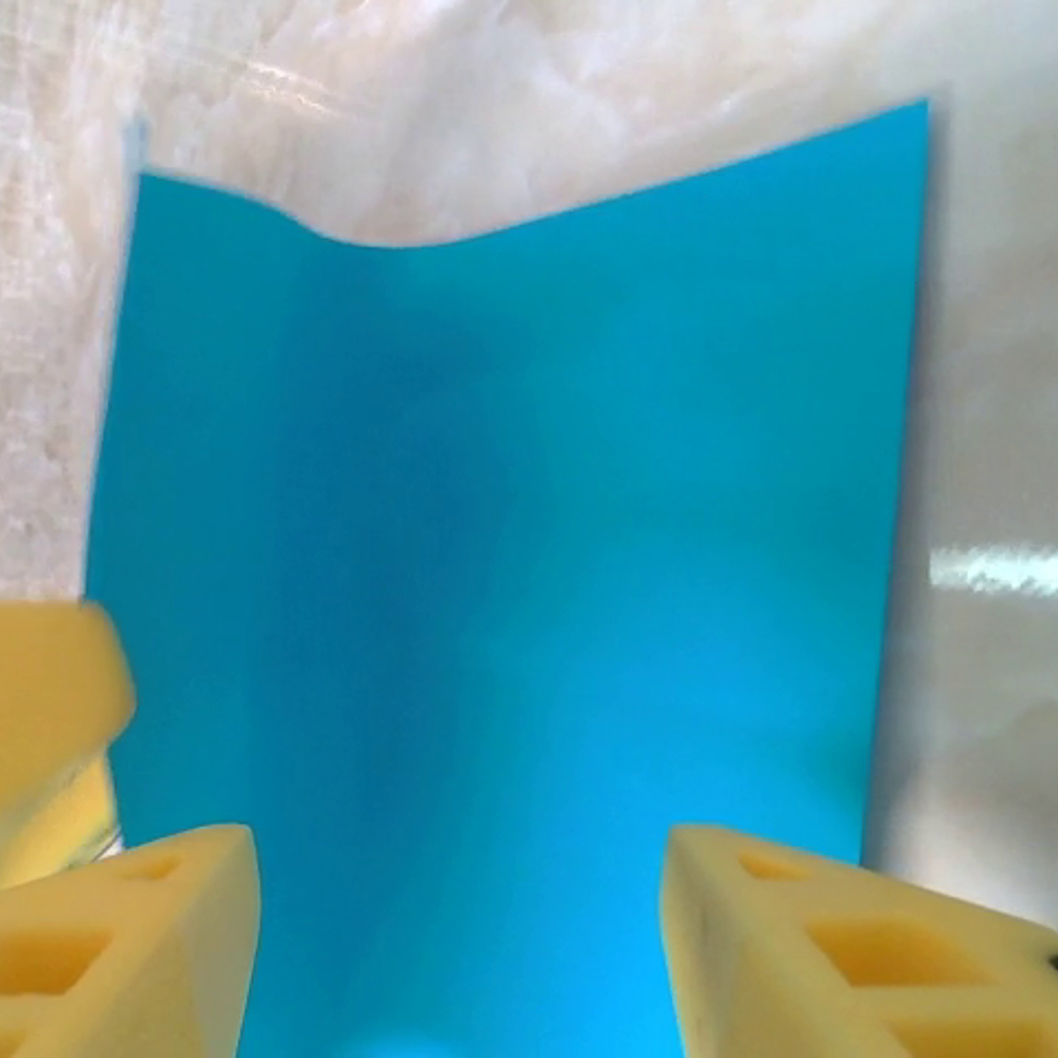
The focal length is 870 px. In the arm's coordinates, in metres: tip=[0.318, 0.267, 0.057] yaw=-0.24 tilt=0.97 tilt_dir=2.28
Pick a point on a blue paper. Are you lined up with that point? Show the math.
Blue paper: pixel (492, 534)
Spot straight below the gripper: (713, 794)
Error right in the image: about -0.042 m
Error up in the image: about 0.039 m
Image right, in the arm's axes = (cos(yaw), sin(yaw)) = (cos(-0.24), sin(-0.24)) = (0.971, -0.238)
Image up, in the arm's axes = (-sin(yaw), cos(yaw)) = (0.238, 0.971)
Move = error right * image right + error up * image up = -0.042 * (0.971, -0.238) + 0.039 * (0.238, 0.971) = (-0.032, 0.048) m
Target = tip + move = (0.318, 0.267) + (-0.032, 0.048) = (0.286, 0.315) m
Length of the move = sqrt((-0.032)^2 + 0.048^2) = 0.058 m
Lined up (within 0.02 m)? 0.058 >= 0.02, so no
